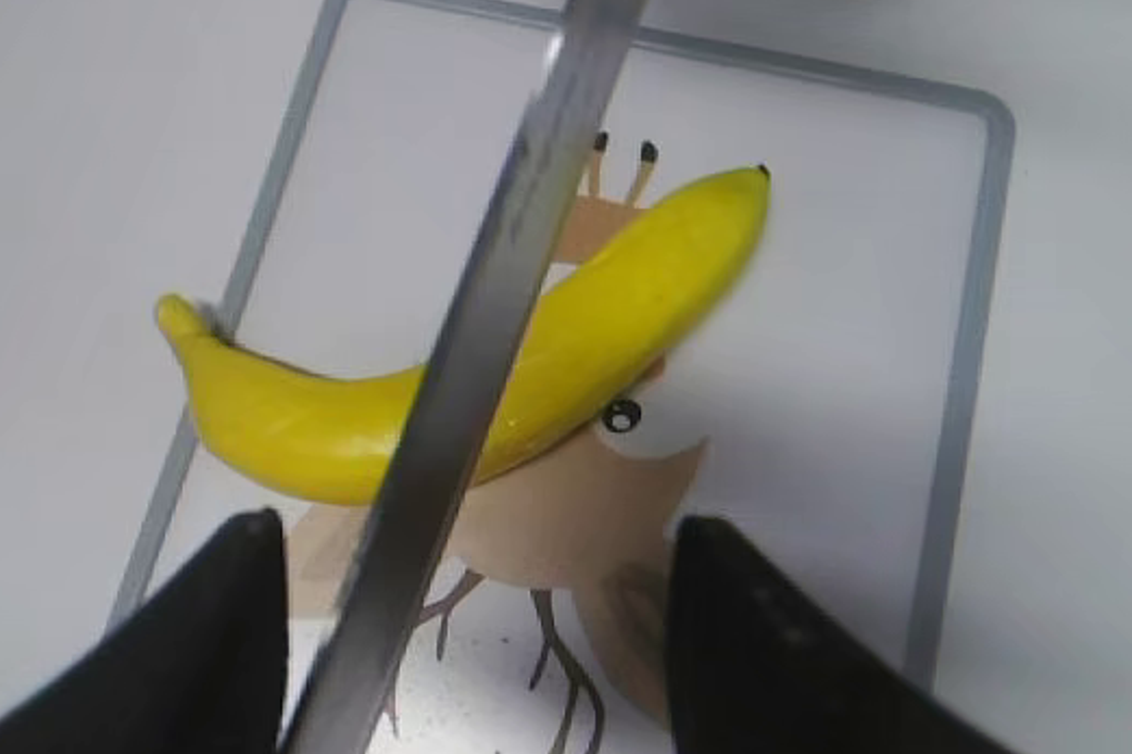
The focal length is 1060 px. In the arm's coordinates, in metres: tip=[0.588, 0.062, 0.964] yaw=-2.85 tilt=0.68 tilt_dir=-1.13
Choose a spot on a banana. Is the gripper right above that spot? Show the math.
Banana: pixel (311, 435)
Where the gripper would land: (548, 642)
Gap right in the picture: about -0.061 m
Gap up in the picture: about 0.052 m
Picture right, in the arm's axes = (cos(yaw), sin(yaw)) = (cos(-2.85), sin(-2.85)) = (-0.958, -0.287)
Picture up, in the arm's axes = (-sin(yaw), cos(yaw)) = (0.287, -0.958)
Move = gap right * picture right + gap up * picture up = -0.061 * (-0.958, -0.287) + 0.052 * (0.287, -0.958) = (0.073, -0.032) m
New position = tip + move = (0.588, 0.062) + (0.073, -0.032) = (0.661, 0.030) m
Distance to move = sqrt(0.073^2 + (-0.032)^2) = 0.080 m
Lined up (within 0.02 m)? 0.080 >= 0.02, so no
